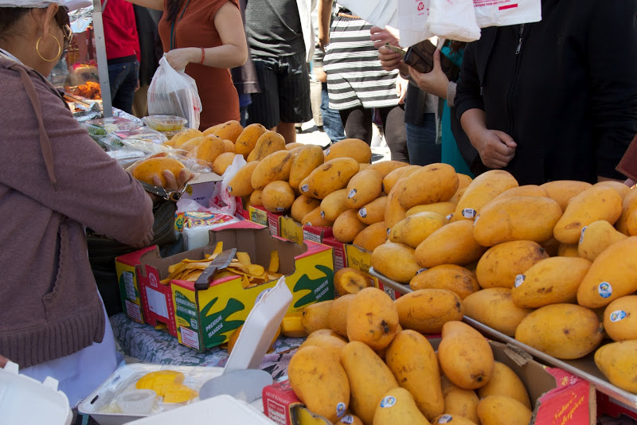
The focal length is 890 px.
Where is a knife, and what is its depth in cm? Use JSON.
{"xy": [213, 269], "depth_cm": 165.4}
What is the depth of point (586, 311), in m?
1.323
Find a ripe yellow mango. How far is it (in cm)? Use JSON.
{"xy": [517, 220], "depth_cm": 143.9}
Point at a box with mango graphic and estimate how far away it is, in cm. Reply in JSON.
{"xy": [227, 288], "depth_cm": 164.8}
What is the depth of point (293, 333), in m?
1.674
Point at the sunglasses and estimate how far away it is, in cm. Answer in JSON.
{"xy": [64, 25], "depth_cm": 167.6}
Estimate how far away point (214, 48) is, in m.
2.911
